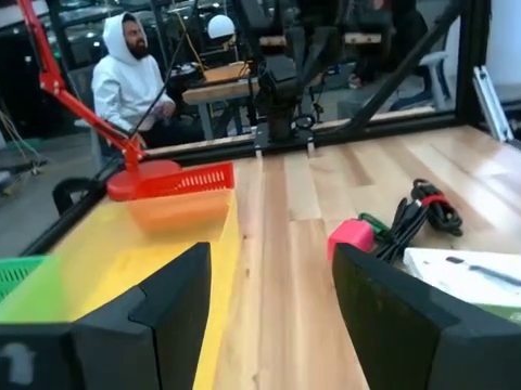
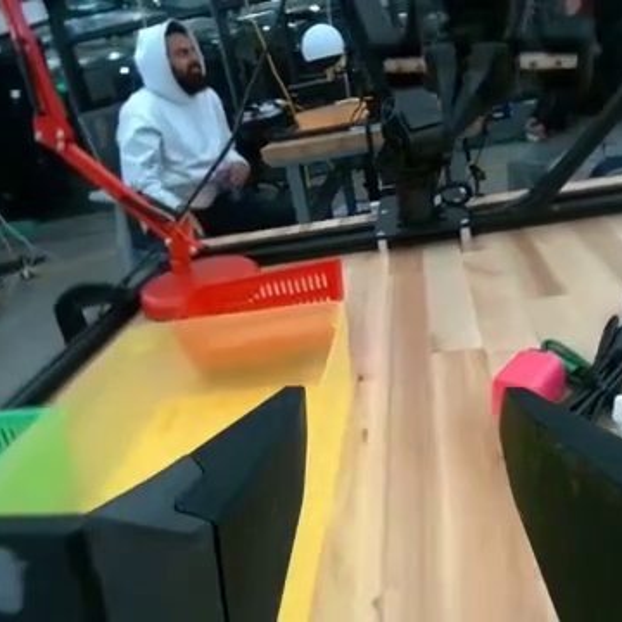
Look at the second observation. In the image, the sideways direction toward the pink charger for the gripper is right.
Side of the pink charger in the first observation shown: right.
